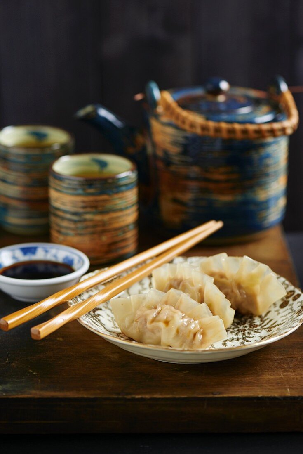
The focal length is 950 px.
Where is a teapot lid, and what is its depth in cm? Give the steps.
Position in the image: (229, 102)
Endpoints: (170, 93), (284, 112)
Size in the image = √((284 - 170)² + (112 - 93)²) = 116 px
Actual size ≈ 9.9 cm
Distance from the camera = focal length × actual size / size in the image = 950 × 9.9 / 116 = 81.1 cm
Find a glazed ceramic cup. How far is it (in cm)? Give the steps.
Position in the image: (95, 205)
Endpoints: (80, 154), (111, 262)
Size in the image = √((111 - 80)² + (262 - 154)²) = 112 px
Actual size ≈ 9.0 cm
Distance from the camera = focal length × actual size / size in the image = 950 × 9.0 / 112 = 76.3 cm
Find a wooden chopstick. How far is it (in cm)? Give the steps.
Position in the image: (117, 286)
Endpoints: (31, 336), (222, 223)
Size in the image = √((222 - 31)² + (336 - 223)²) = 222 px
Actual size ≈ 15.5 cm
Distance from the camera = focal length × actual size / size in the image = 950 × 15.5 / 222 = 66.3 cm
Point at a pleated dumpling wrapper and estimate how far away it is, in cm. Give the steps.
Position in the image: (167, 319)
Endpoints: (112, 308), (225, 331)
Size in the image = √((225 - 112)² + (331 - 308)²) = 115 px
Actual size ≈ 7.7 cm
Distance from the camera = focal length × actual size / size in the image = 950 × 7.7 / 115 = 63.6 cm
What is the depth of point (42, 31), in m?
0.94
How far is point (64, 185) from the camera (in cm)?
76.2
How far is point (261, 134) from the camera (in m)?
0.77
